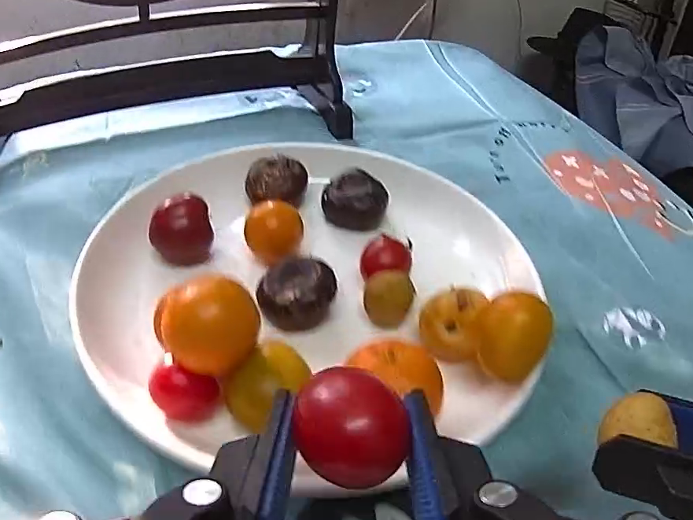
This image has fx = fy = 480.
Question: To reach the blue cloth @ (672, 112), which way would the small red tomato @ (349, 424) need to slide across the image, right or left?
Answer: right

Question: left or right: which way does the small red tomato @ (349, 424) go to reach the white plate @ (463, 243)?
Answer: right

Question: Destination is the white plate @ (463, 243). Moving the blue cloth @ (672, 112) there: closer to the camera or farther from the camera?
Answer: closer

Question: From where the camera sits, is the small red tomato @ (349, 424) closer or farther than the blue cloth @ (672, 112)?
Answer: closer

Question: Toward the white plate @ (463, 243), does the small red tomato @ (349, 424) need to move up or down in the image?
Answer: up

Question: Is the small red tomato @ (349, 424) narrow enough to fit between fingers with a 1 cm opening? (yes/no)
Answer: no

